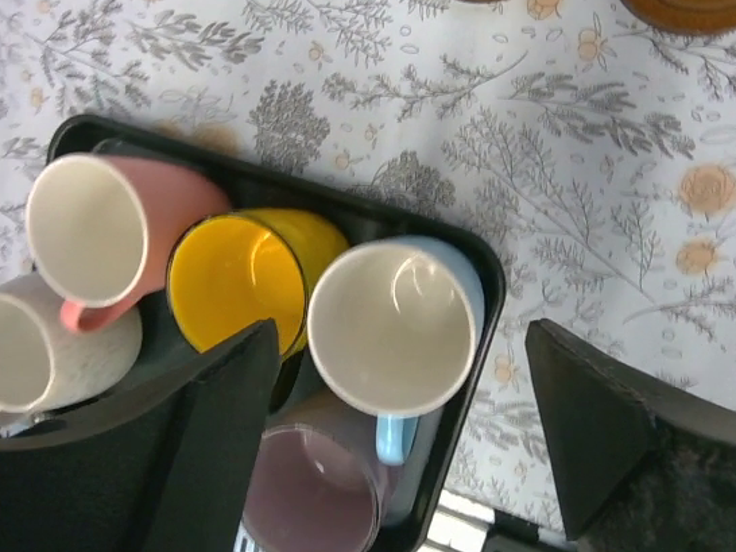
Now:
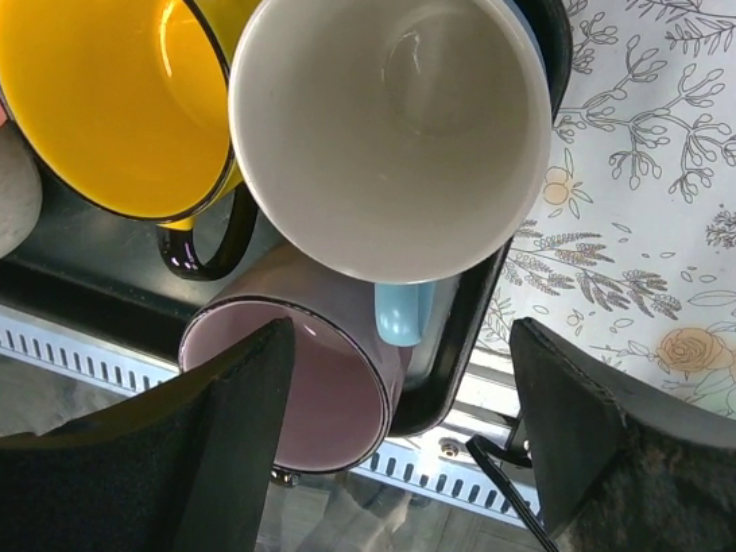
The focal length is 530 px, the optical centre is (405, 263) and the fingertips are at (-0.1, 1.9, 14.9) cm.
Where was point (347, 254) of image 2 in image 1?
[362, 391]
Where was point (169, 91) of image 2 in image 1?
[252, 291]
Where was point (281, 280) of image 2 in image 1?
[312, 417]
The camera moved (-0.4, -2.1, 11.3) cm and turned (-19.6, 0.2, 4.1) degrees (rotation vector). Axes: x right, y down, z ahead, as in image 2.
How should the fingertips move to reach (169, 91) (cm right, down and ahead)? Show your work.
In image 1: (252, 291)
Lens distortion: small
Corrected for the turn = (252, 291) rotated by (19.6, -0.2, -4.1) degrees = (240, 117)
Parallax in x = 240 − 169 = 71 px
Pixels from centre = 240 − 405 = -165 px
Depth = (focal length × move right − pixels from centre × move ahead) / parallax = (530 × (-0.4) − (-165) × 11.3) / 71 = (-212 − (-1864.5)) / 71 = 1652.5 / 71 = 23.3 cm
Right of the camera = (x − centre x) × depth / focal length = (169 − 405) × 23.3 / 530 = -10.4 cm
Down from the camera = (y − centre y) × depth / focal length = (91 − 263) × 23.3 / 530 = -7.6 cm
Offset = (right, down, depth) − fingertips = (-10.4, -7.6, 23.3) − (-0.1, 1.9, 14.9) = (-10.3, -9.5, 8.4) cm
Would closing now pinch that exact spot? no
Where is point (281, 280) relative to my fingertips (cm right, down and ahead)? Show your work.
In image 1: (312, 417)
Lens distortion: small
Corrected for the turn = (312, 417) rotated by (19.6, -0.2, -4.1) degrees = (318, 238)
Parallax in y = 238 − 280 = -42 px
Pixels from centre = 238 − 263 = -25 px
Depth = (focal length × move down − pixels from centre × move ahead) / parallax = (530 × (-2.1) − (-25) × 11.3) / (-42) = (-1113 − (-282.5)) / (-42) = -830.5 / (-42) = 19.8 cm
Right of the camera = (x − centre x) × depth / focal length = (281 − 405) × 19.8 / 530 = -4.6 cm
Down from the camera = (y − centre y) × depth / focal length = (280 − 263) × 19.8 / 530 = 0.6 cm
Offset = (right, down, depth) − fingertips = (-4.6, 0.6, 19.8) − (-0.1, 1.9, 14.9) = (-4.5, -1.3, 4.9) cm
Would closing now pinch that exact spot? no
